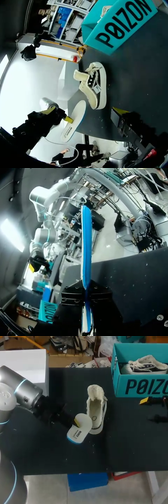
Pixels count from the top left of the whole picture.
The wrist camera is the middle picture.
[request] Pixel 88,213 or pixel 36,294, farther from camera?
[reply] pixel 36,294
[request] Please give distance of pixel 27,239 from the insole seen at 85,249. [centimetres] Leave out the unit.
[reply] 463
[request] I'd like the distance from the camera to pixel 27,239. [centimetres] Leave out the unit.
[reply] 332
[request] Depth-wise, which is further back, the insole seen at 85,249 or pixel 71,209?
[reply] pixel 71,209
